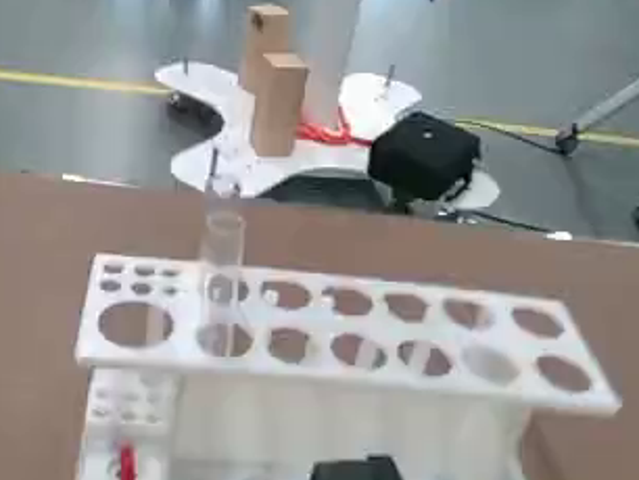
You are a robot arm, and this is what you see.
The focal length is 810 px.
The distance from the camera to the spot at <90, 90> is 2.54 meters.
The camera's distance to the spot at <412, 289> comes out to 0.39 meters.
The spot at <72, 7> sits 3.19 meters from the camera.
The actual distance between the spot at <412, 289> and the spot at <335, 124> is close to 1.92 meters.
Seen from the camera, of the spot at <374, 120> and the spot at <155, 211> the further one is the spot at <374, 120>.
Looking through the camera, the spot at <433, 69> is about 3.23 meters away.
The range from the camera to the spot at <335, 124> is 2.28 meters.
